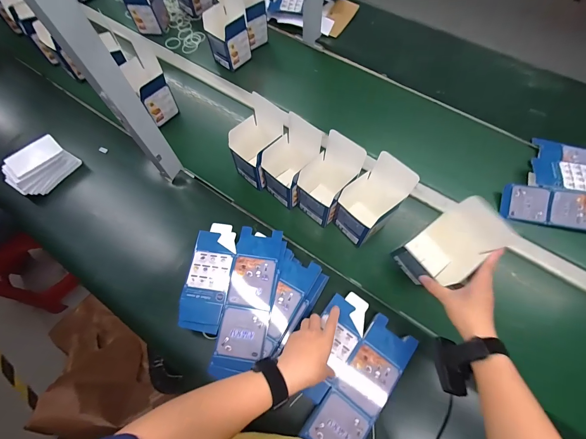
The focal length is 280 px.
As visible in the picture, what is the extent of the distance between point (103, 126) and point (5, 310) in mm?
1010

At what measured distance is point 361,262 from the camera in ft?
2.105

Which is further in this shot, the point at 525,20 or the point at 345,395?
the point at 525,20

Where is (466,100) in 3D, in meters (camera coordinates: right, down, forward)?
(0.501, -0.342, 0.808)

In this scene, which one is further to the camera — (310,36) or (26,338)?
(26,338)

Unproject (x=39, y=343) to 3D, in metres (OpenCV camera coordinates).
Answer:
(-1.013, 0.497, 1.122)

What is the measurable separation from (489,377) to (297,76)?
777mm

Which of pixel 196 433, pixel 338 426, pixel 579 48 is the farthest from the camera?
pixel 579 48

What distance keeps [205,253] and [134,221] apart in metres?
0.277

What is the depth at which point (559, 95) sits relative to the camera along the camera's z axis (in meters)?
0.755

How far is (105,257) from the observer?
62.3 cm

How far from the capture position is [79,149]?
2.156 ft

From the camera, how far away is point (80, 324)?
104.9 cm

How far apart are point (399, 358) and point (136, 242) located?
61.6 cm

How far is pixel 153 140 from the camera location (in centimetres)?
53.5

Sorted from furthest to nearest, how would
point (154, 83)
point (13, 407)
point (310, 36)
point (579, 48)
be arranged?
1. point (579, 48)
2. point (13, 407)
3. point (310, 36)
4. point (154, 83)

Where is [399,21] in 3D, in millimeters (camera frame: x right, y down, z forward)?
(328, -612, 865)

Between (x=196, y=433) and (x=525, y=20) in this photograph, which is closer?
(x=196, y=433)

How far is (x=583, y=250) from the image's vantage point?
3.032 feet

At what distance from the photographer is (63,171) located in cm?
63.7

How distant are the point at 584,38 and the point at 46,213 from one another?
3.035m

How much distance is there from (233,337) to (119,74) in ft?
1.456

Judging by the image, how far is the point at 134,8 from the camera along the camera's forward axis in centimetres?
77.3
